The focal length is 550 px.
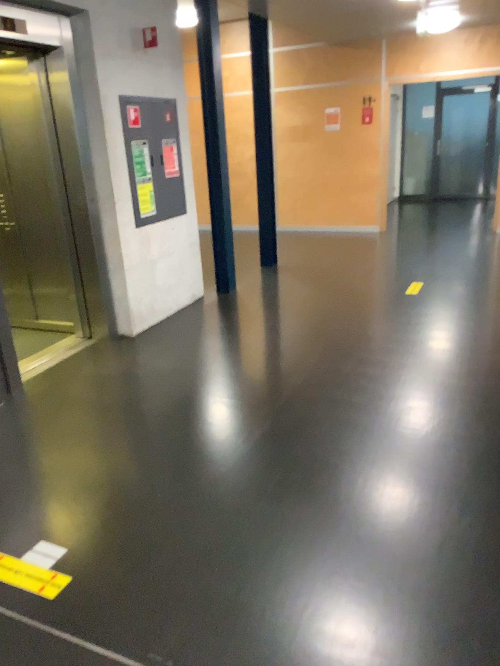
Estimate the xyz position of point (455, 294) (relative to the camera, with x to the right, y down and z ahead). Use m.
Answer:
(1.83, -0.28, 4.83)

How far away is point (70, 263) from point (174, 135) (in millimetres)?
1475

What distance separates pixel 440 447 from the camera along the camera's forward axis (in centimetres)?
265

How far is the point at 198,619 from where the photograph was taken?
176 cm

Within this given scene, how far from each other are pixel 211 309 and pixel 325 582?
3.25 meters

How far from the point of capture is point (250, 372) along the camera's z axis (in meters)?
3.62

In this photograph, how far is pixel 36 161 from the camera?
4176 mm

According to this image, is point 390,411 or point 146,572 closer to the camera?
point 146,572

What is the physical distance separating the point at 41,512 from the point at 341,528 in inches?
49.7

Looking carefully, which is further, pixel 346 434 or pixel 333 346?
pixel 333 346

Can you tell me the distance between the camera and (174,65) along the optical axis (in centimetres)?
464

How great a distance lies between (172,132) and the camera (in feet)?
15.5

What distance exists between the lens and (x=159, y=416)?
3107mm

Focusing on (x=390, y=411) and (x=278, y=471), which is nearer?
(x=278, y=471)

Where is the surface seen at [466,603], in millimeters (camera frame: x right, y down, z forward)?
(704, 901, 1769)

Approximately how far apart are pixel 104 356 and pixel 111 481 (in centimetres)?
166

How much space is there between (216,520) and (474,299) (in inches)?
132

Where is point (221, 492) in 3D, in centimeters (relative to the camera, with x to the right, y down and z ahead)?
(-12, 73, 241)

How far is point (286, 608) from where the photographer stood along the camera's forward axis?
179 cm

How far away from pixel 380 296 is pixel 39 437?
10.4ft

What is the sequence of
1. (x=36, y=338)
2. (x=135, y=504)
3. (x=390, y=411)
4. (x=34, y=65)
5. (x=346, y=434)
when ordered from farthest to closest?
(x=36, y=338) > (x=34, y=65) > (x=390, y=411) > (x=346, y=434) > (x=135, y=504)

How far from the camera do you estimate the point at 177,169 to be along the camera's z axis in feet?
15.8

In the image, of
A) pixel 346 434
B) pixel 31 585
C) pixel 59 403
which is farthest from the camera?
pixel 59 403
